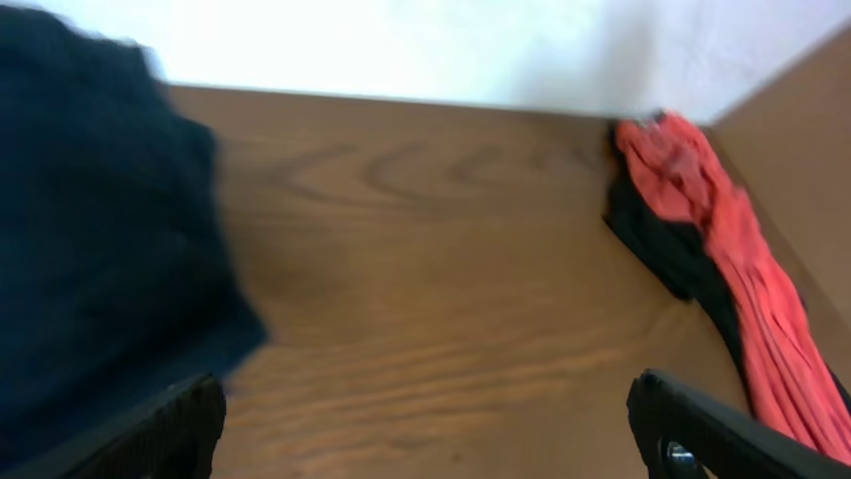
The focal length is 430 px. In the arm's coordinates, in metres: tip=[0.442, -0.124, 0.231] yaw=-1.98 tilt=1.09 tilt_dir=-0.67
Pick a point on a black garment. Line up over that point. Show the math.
Black garment: pixel (128, 318)
Where the gripper would land: (259, 471)
Error right in the picture ≈ -0.081 m
Error up in the picture ≈ 0.046 m
Picture right, in the arm's axes = (cos(yaw), sin(yaw)) = (cos(-1.98), sin(-1.98)) = (-0.398, -0.917)
Picture up, in the arm's axes = (-sin(yaw), cos(yaw)) = (0.917, -0.398)
Move = error right · picture right + error up · picture up = -0.081 · (-0.398, -0.917) + 0.046 · (0.917, -0.398) = (0.074, 0.056) m
Goal = tip + move = (0.442, -0.124) + (0.074, 0.056) = (0.516, -0.068) m
Distance to move = √(0.074² + 0.056²) = 0.093 m
Lined up already (within 0.02 m)? 0.093 ≥ 0.02, so no
